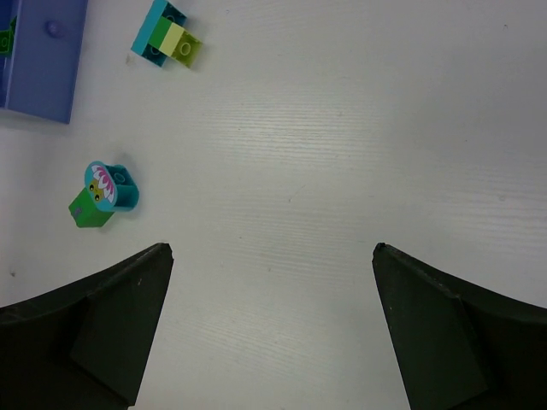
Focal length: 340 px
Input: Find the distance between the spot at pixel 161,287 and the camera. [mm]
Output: 138 mm
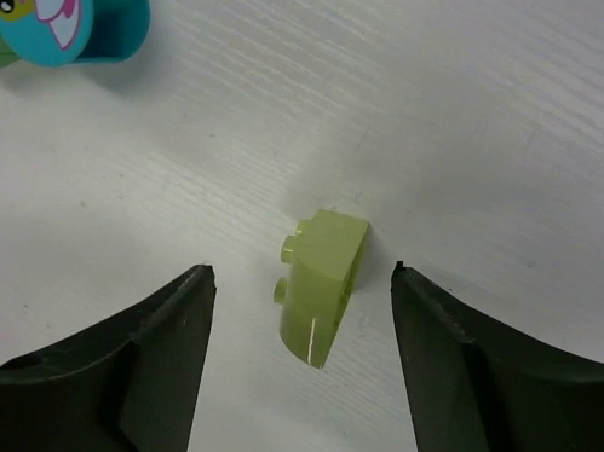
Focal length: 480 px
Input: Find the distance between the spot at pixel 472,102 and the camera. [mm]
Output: 148 mm
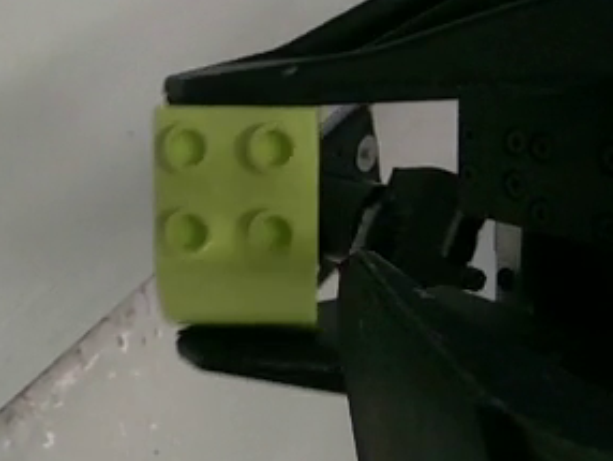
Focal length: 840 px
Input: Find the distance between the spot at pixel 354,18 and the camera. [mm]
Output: 184 mm
